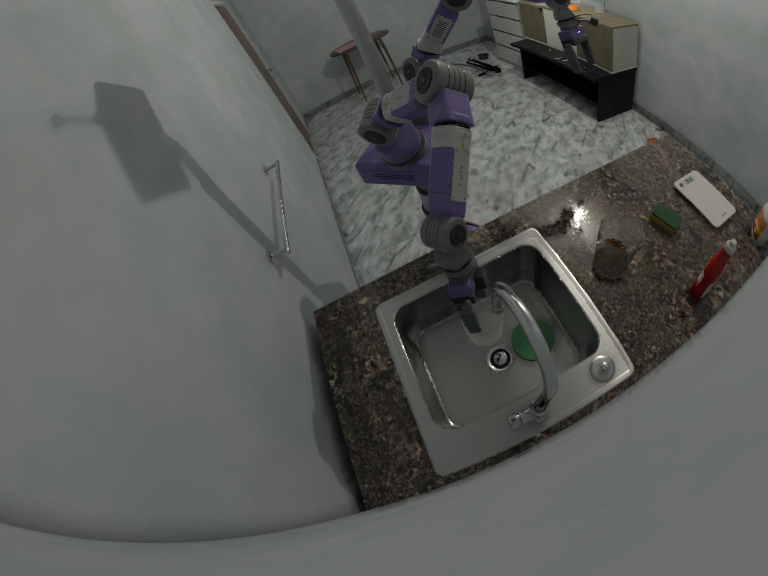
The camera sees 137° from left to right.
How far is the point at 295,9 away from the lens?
2.76 metres

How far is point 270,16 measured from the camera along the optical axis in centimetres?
273.5

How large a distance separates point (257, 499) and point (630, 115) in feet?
11.69

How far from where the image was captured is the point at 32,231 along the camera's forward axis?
22.8cm

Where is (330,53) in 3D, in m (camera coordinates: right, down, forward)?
(-0.664, -2.909, 3.212)

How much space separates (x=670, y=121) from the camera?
1.71 metres

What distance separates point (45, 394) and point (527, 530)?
420mm

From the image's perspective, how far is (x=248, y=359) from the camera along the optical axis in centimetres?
62.2

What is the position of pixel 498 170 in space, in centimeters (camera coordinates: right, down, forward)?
(88.2, -90.5, 225.6)

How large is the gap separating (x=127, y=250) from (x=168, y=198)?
21.3 cm

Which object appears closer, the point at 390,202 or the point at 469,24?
the point at 390,202

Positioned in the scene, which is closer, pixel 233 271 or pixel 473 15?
pixel 233 271

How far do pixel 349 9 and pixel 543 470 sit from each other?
3.315ft

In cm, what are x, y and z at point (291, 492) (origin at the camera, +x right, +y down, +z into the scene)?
(-17.7, 39.1, 51.1)

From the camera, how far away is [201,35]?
44.96 inches

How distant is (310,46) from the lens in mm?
3219

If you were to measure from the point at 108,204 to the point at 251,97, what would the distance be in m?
1.67

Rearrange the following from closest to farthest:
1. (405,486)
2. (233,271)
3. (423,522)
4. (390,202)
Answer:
1. (423,522)
2. (405,486)
3. (233,271)
4. (390,202)

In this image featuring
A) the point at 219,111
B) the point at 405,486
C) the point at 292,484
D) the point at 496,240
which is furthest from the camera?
the point at 219,111

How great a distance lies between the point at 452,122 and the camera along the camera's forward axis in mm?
503

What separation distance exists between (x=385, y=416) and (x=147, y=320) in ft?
1.92

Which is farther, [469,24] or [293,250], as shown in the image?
[469,24]

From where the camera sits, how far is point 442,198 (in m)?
0.54
